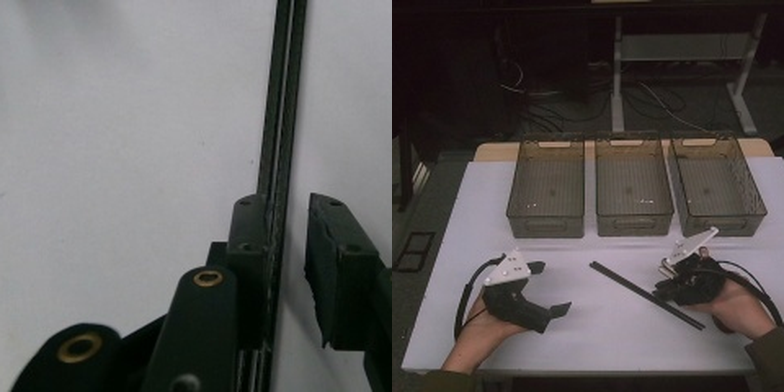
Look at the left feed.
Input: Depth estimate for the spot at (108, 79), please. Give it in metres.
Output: 0.172 m or so.
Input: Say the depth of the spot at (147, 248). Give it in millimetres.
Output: Somewhere near 138 mm.
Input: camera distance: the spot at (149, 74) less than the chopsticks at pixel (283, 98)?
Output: no
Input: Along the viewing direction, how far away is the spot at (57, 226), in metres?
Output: 0.152 m.
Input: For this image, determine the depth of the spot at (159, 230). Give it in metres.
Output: The camera is 0.138 m from the spot at (159, 230).
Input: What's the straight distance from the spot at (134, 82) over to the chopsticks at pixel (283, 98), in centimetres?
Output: Estimated: 6.9 cm.
